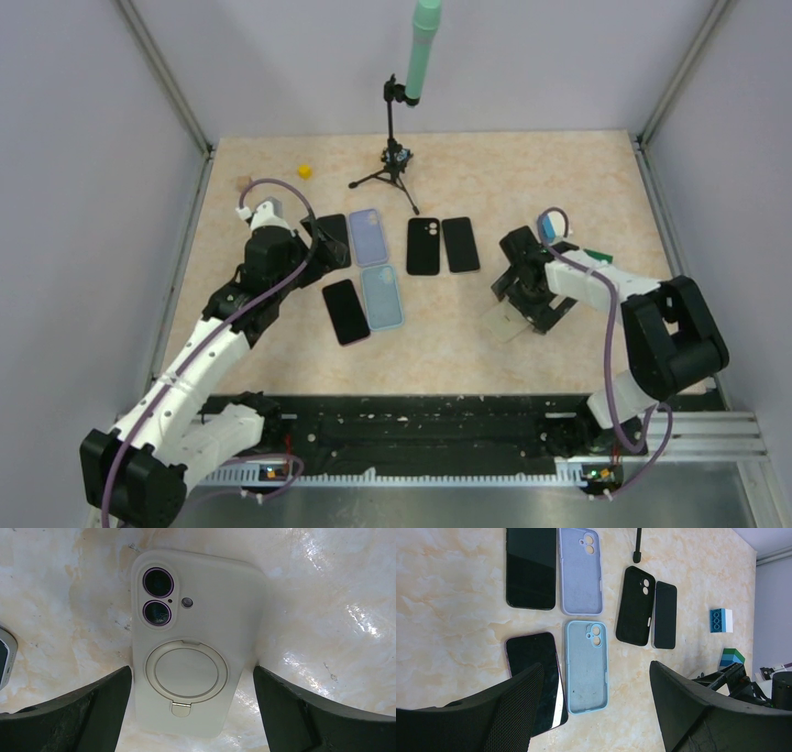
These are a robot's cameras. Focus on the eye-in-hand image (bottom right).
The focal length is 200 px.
[INFO] distance from camera to the lavender case at (581, 572): 34 centimeters
[INFO] the light blue empty case at (586, 668) end-to-end length: 15 centimeters
[INFO] nearest pick (the black case at (635, 605), the dark phone at (551, 688)): The dark phone
[INFO] the light blue empty case at (586, 668) depth estimate: 34 centimeters
[INFO] depth to the black phone at (530, 567): 29 centimeters
